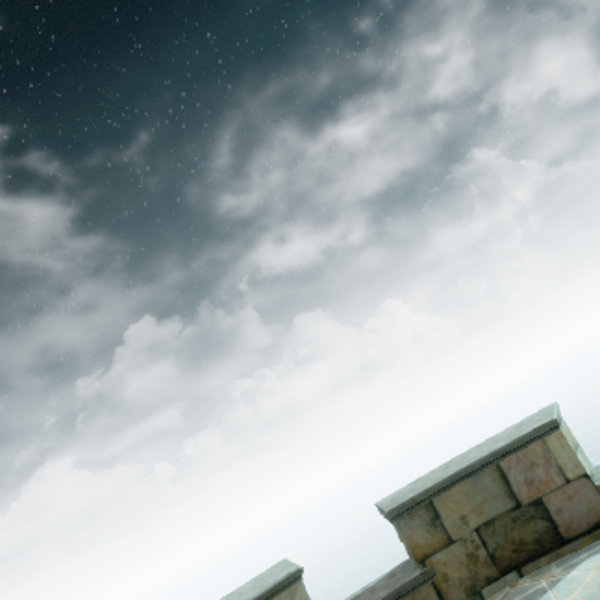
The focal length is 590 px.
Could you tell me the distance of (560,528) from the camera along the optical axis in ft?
22.0

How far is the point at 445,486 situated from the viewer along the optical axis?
23.3ft

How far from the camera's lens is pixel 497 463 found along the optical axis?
7.03 meters

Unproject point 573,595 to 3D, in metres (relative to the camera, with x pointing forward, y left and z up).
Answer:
(5.53, -2.69, -2.91)

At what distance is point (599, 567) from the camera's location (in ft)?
19.0

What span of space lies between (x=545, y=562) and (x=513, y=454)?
1286mm

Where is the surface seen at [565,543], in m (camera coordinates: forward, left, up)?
(6.67, -3.15, -2.89)

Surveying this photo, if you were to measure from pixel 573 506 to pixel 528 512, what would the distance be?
52 centimetres

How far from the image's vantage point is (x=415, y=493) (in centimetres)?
720

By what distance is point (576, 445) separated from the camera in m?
7.03

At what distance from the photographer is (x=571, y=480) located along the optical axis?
22.0 feet

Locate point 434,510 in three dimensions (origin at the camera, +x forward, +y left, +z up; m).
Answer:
(7.12, -1.68, -2.60)

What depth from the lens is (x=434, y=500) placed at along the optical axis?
7.15 meters

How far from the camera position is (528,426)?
7052mm
